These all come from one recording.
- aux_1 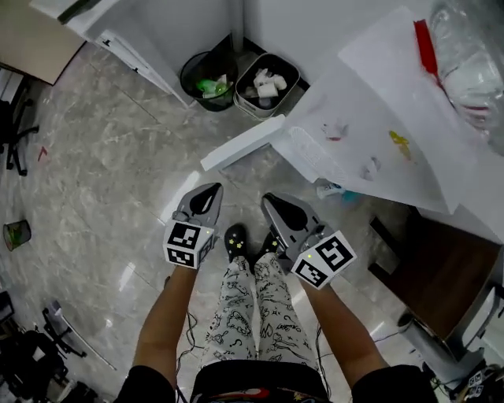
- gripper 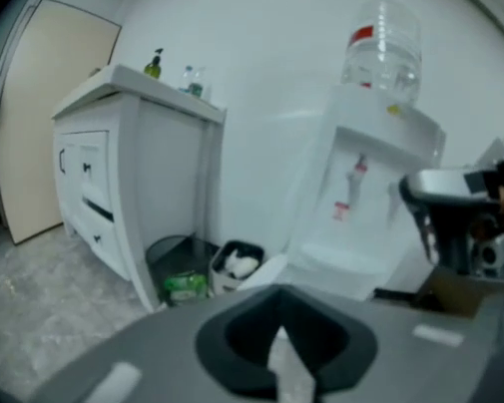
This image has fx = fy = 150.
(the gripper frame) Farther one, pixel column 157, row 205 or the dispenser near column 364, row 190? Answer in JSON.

{"estimate": "pixel column 157, row 205"}

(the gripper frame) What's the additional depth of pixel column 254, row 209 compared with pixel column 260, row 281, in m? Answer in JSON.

{"estimate_m": 0.411}

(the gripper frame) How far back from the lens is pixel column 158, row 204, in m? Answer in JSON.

{"estimate_m": 0.500}

